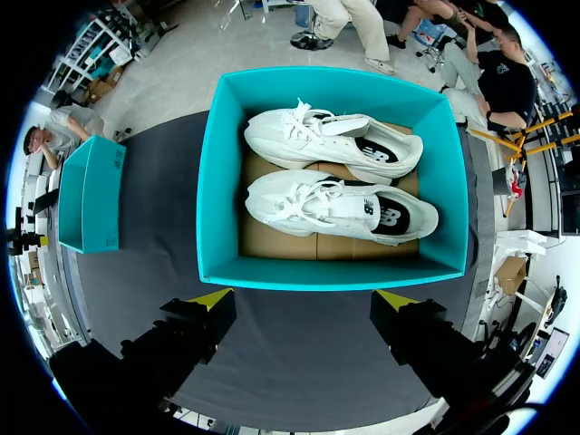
What's the camera depth reading for the point at (314, 173)?
Answer:
Approximately 270 millimeters.
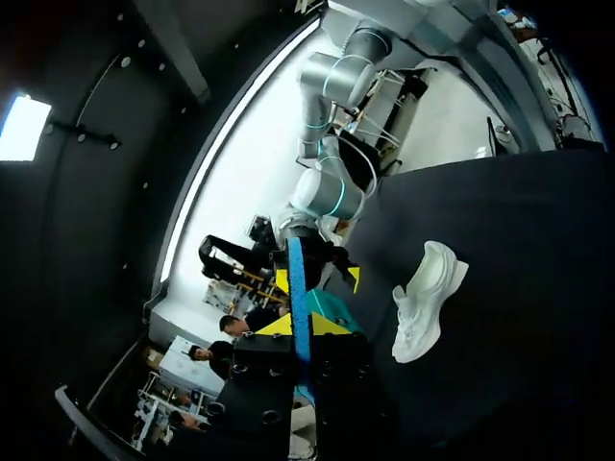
What's the camera depth reading for the point at (144, 290)?
Answer:
Approximately 2763 millimeters.
